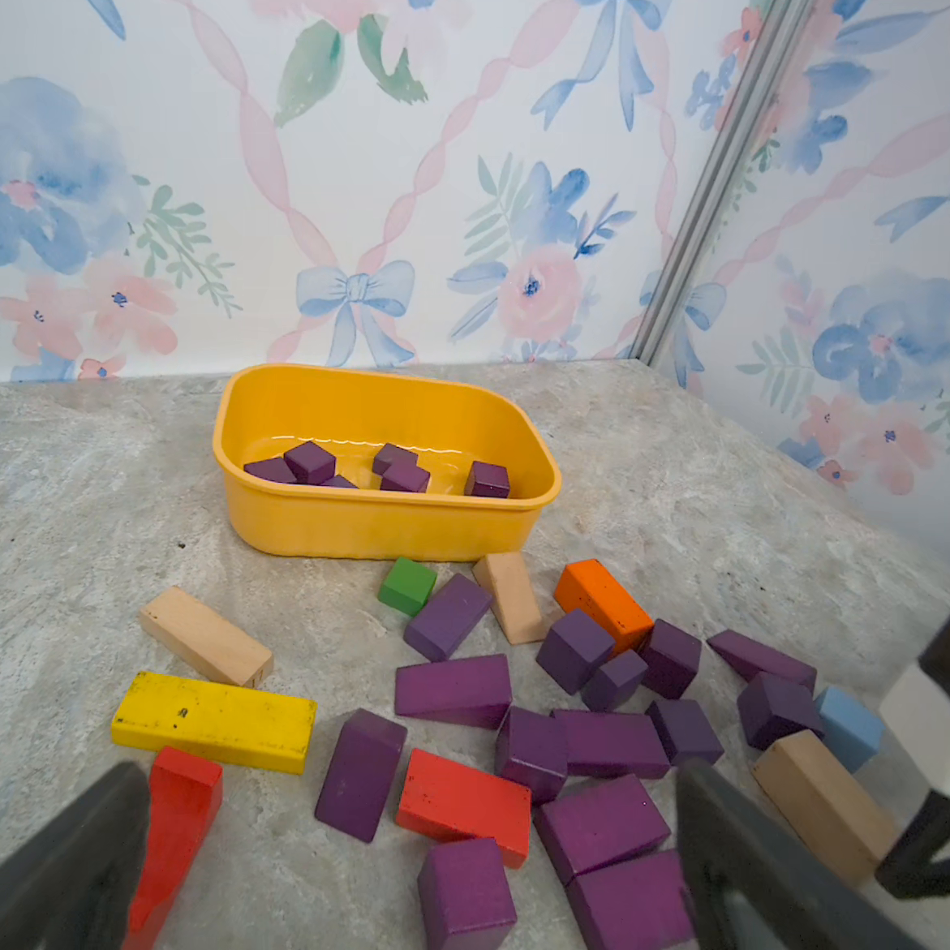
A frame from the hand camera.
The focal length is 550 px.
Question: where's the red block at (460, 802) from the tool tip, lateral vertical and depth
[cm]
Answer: right: 2.1 centimeters, down: 15.4 centimeters and forward: 9.8 centimeters

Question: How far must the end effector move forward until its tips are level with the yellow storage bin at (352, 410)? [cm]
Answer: 38.2 centimeters

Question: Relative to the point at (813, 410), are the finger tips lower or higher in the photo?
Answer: lower

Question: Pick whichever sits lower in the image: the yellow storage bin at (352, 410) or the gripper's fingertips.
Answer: the gripper's fingertips

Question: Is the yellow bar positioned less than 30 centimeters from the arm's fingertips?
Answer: yes

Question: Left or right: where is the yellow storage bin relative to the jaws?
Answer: left

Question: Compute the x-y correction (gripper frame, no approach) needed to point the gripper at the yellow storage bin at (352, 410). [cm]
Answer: left: 5.4 centimeters and down: 8.3 centimeters

